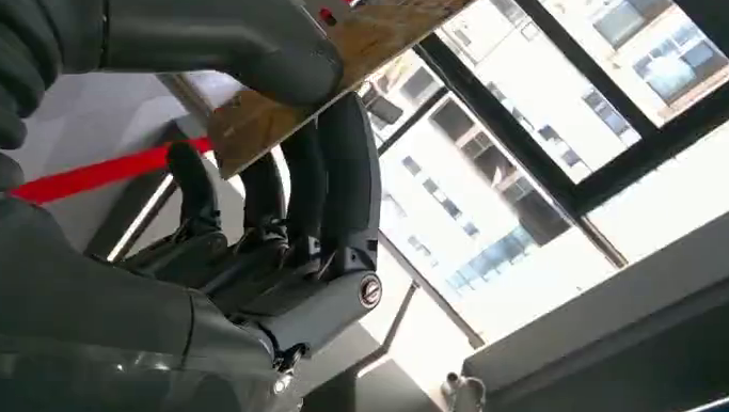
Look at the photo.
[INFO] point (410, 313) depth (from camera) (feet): 11.9
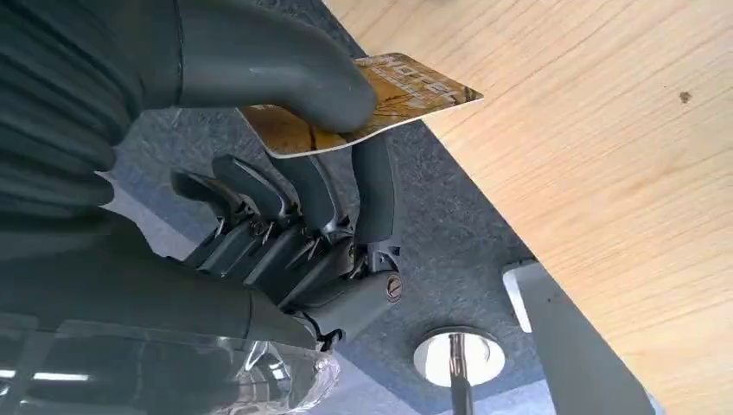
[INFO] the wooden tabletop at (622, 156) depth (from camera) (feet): 0.7
